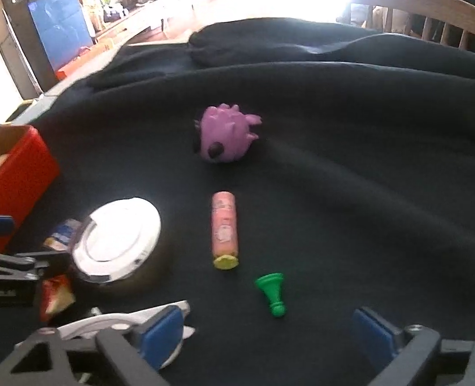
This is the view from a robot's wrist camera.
[request] What's the depth to the red wrapper at (55,294)? Roughly is fine.
[reply] 209 mm
[request] Depth to the pink tube at (224,228), please. Roughly is fine.
[reply] 231 mm
[request] What depth would a depth sensor at the camera report for the green chess pawn at (272,291)? Roughly is fine.
[reply] 198 mm
[request] Who's farther from the camera here, point (299,180) or point (73,140)?
[reply] Point (73,140)
[request] Estimate the real-world distance between point (18,239) and the pink tube at (224,228). Roughly is fine.
[reply] 224 mm
[request] 1000 mm — is point (57,62) closer than that to the camera?
[reply] No
